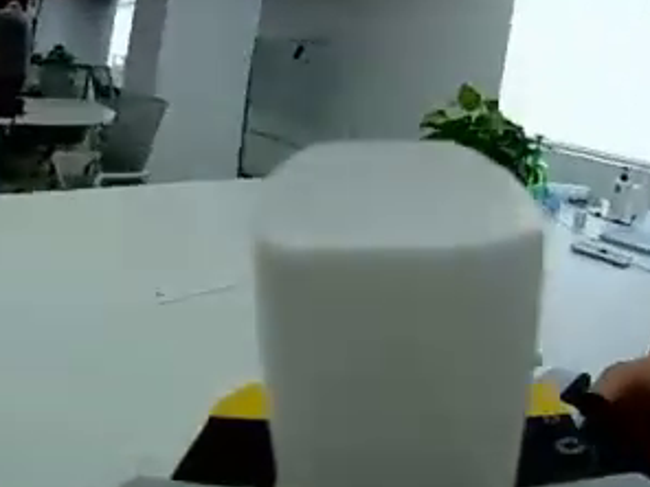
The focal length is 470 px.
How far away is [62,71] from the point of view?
10.665ft

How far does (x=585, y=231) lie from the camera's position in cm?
123.5

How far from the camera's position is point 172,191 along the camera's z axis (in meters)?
1.177

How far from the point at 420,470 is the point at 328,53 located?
348.1cm

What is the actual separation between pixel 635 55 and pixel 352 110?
6.292ft

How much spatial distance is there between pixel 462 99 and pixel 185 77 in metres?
2.139

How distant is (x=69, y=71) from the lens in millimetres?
3302

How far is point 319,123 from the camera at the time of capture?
3367mm

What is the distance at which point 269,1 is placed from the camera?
3.588 meters

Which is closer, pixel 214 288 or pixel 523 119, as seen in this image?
pixel 214 288

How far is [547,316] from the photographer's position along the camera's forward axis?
714 millimetres

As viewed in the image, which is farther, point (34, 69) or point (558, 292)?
point (34, 69)

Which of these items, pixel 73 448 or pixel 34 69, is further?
pixel 34 69

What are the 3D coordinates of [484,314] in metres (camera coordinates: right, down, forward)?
(0.017, 0.008, 0.050)

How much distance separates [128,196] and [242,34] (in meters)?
2.238

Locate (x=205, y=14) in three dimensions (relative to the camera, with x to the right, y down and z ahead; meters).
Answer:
(-0.820, -1.435, 2.669)

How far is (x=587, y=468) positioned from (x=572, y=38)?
2685mm

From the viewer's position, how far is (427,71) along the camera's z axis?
2731 millimetres

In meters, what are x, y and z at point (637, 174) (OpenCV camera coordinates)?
(1.607, -0.307, 1.985)

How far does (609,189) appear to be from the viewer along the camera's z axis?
6.868 ft

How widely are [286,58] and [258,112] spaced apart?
539mm

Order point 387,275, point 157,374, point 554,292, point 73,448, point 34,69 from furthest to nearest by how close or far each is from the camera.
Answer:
1. point 34,69
2. point 554,292
3. point 157,374
4. point 73,448
5. point 387,275

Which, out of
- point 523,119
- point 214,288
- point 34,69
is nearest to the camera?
point 214,288
